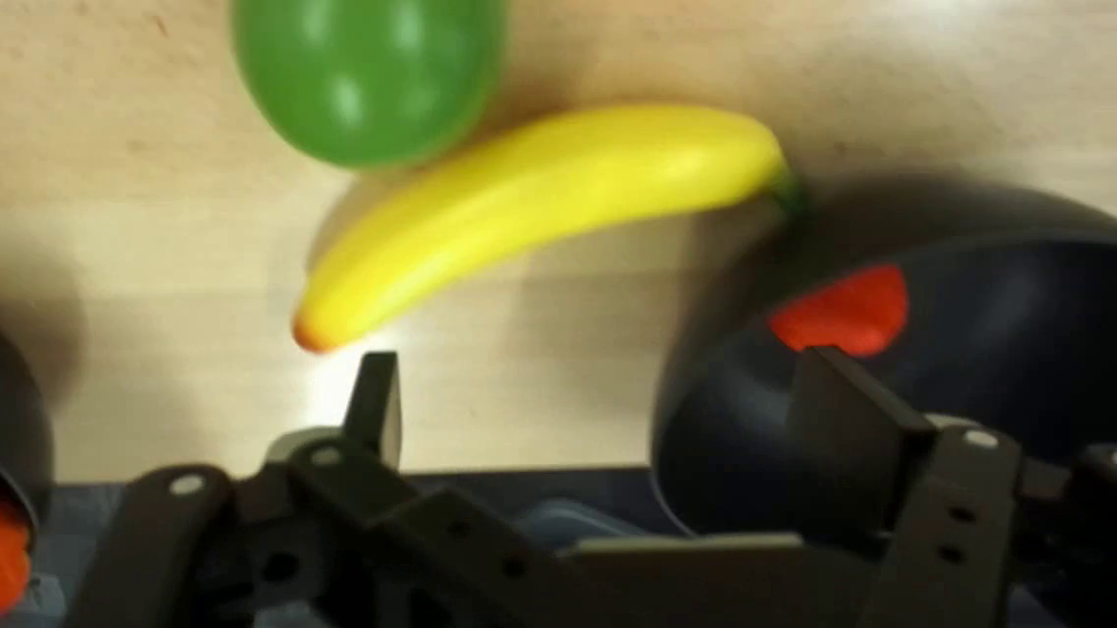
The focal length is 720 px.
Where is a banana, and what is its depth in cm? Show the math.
Pixel: (594, 168)
Edges: (309, 280), (753, 119)
Span in pixels = √((753 - 309)² + (280 - 119)²) = 472 px
Actual span ≈ 14.6 cm
Depth = focal length · actual span / span in pixels = 720 · 14.6 / 472 = 22.3 cm
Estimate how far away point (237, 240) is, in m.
0.268
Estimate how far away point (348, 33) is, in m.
0.156
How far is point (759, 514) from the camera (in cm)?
28.1
